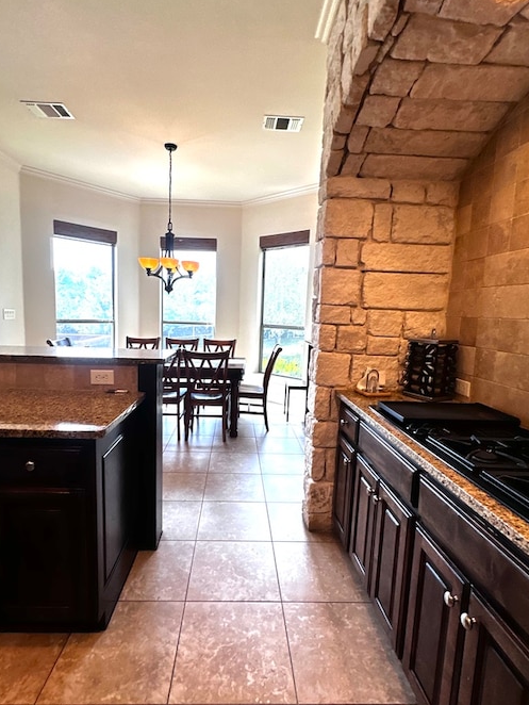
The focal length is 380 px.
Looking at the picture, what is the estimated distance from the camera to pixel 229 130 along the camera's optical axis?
357 cm

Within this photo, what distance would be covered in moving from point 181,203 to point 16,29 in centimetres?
371

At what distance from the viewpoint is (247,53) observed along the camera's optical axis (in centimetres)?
245

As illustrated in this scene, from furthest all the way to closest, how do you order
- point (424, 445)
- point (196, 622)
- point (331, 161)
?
point (331, 161) → point (196, 622) → point (424, 445)

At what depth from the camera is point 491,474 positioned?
1.13 meters

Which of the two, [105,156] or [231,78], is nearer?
[231,78]

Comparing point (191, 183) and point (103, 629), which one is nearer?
point (103, 629)

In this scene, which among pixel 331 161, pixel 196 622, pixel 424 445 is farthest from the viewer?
pixel 331 161

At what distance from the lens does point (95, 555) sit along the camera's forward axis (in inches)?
60.0

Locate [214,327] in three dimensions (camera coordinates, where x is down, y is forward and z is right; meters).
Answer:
(-0.40, 6.18, -0.82)

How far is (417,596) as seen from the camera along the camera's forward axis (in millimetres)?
1337

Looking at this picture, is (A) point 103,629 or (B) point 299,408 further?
(B) point 299,408

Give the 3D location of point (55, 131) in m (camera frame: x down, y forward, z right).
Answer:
(-2.14, 3.64, -2.03)

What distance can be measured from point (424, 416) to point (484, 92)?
4.73 feet

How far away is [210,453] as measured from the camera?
369 cm

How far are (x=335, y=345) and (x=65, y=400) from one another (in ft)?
4.93

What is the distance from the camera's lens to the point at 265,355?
6166 mm

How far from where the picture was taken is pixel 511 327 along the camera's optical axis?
1797mm

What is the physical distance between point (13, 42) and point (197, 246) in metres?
3.72

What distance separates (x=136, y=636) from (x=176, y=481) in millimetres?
1465

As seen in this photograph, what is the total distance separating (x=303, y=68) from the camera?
260cm

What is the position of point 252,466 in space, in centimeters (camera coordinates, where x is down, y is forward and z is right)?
(102, 340, -11)

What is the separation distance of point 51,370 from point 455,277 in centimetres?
231
